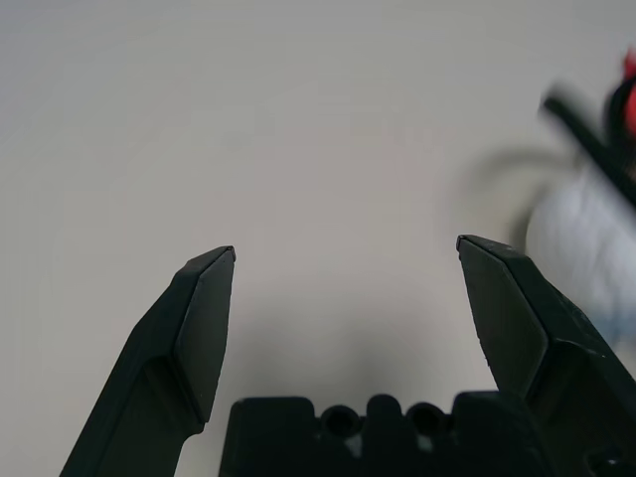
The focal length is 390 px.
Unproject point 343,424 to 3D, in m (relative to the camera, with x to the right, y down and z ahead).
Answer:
(0.004, 0.030, 0.063)

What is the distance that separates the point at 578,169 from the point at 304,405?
0.285 metres

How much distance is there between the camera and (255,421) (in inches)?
2.40

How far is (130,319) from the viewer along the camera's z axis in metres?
0.206

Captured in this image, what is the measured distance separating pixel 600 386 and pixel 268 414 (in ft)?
0.187

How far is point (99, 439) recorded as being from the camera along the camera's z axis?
0.204 feet

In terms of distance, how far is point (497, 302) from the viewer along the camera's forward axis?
3.83 inches

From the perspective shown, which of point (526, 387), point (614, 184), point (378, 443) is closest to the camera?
point (378, 443)

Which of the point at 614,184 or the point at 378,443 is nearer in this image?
the point at 378,443

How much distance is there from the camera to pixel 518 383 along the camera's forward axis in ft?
0.279

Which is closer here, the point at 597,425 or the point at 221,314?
the point at 597,425

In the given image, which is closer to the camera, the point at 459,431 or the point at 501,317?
the point at 459,431

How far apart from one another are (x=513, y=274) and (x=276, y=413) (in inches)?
2.53

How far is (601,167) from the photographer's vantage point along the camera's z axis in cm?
13.9

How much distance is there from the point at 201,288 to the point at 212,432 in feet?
0.369

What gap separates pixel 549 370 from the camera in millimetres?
77

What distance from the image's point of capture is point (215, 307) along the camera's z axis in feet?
0.342

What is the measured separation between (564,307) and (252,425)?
6.7 centimetres

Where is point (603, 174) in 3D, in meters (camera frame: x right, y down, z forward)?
(0.101, -0.024, 0.139)

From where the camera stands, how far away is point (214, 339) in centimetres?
10.1

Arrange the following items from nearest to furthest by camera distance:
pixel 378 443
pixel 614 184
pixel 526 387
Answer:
pixel 378 443 < pixel 526 387 < pixel 614 184

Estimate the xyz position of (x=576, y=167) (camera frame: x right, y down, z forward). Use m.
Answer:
(0.179, -0.051, 0.270)
